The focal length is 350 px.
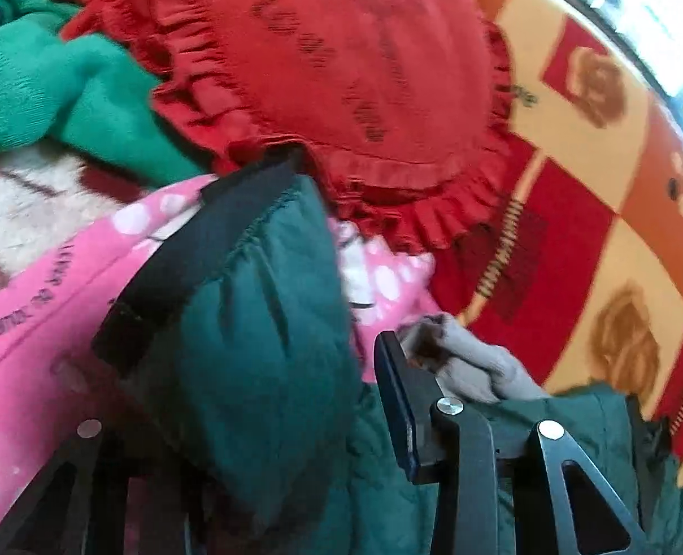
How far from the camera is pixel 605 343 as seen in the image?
0.328 meters

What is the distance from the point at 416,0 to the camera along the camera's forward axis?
0.637 ft

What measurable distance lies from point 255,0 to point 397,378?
177 millimetres

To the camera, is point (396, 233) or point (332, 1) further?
point (396, 233)

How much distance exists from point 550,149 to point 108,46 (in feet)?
1.407

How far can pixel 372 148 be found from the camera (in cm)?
20.4

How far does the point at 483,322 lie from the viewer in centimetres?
30.7

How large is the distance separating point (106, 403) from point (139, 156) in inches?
3.82

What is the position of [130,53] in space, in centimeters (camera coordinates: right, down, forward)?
(-9.2, -9.8, 10.9)

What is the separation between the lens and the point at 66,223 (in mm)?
94

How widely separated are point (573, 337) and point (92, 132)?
17.34 inches

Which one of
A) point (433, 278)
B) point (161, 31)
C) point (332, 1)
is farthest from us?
point (433, 278)

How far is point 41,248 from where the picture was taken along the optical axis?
0.083m

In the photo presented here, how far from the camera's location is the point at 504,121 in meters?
0.339

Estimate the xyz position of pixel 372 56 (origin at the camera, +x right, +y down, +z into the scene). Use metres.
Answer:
(0.021, -0.133, 0.179)

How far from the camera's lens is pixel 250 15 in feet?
0.424

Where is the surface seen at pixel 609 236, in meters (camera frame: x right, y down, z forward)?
(0.333, -0.045, 0.333)

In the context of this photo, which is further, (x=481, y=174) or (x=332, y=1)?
(x=481, y=174)

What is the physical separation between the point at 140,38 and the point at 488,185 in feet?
1.079

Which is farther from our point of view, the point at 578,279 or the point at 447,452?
the point at 578,279

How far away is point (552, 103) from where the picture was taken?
0.329 metres

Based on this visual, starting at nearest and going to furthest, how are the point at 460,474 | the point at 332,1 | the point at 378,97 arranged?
the point at 460,474 → the point at 332,1 → the point at 378,97

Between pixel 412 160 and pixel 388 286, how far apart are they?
0.092 meters
